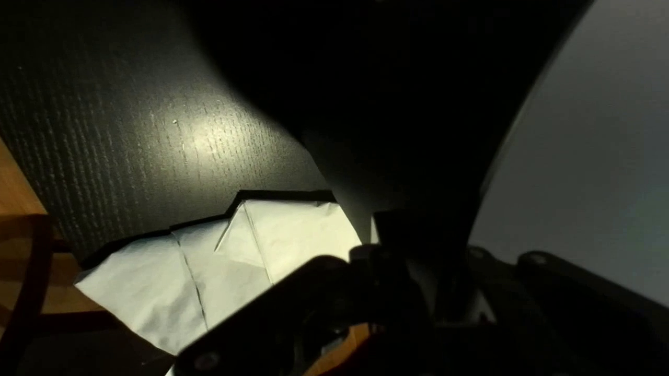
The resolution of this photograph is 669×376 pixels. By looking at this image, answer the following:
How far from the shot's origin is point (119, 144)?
0.32 metres

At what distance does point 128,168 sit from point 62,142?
50 mm

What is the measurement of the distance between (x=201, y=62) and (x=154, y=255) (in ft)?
0.60

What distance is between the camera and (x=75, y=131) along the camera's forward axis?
0.992 feet

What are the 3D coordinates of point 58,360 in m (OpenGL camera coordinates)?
(-0.522, -0.320, -0.721)

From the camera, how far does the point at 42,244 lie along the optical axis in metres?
0.91

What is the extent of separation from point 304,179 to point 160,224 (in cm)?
14.9

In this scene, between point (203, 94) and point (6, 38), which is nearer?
point (6, 38)

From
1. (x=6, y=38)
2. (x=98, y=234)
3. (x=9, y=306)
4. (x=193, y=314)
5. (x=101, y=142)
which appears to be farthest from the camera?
(x=9, y=306)

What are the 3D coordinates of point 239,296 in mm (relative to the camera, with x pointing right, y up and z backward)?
(-106, -115, -418)

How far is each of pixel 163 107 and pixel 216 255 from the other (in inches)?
6.08

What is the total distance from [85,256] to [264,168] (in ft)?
0.59

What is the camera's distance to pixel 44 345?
2.287 ft

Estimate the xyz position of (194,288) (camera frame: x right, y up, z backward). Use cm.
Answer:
(-14.6, -10.0, -39.5)

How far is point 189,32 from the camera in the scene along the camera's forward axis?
1.004ft

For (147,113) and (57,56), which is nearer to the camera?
(57,56)

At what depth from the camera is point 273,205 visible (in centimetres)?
39.5

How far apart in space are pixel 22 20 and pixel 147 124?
102mm

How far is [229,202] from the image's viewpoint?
0.39 m

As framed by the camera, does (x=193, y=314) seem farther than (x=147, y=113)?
Yes

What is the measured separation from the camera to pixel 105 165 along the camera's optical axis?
0.32m

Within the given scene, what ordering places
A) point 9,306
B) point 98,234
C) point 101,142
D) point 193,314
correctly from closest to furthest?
point 101,142
point 98,234
point 193,314
point 9,306

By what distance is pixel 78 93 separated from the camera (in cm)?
29.2
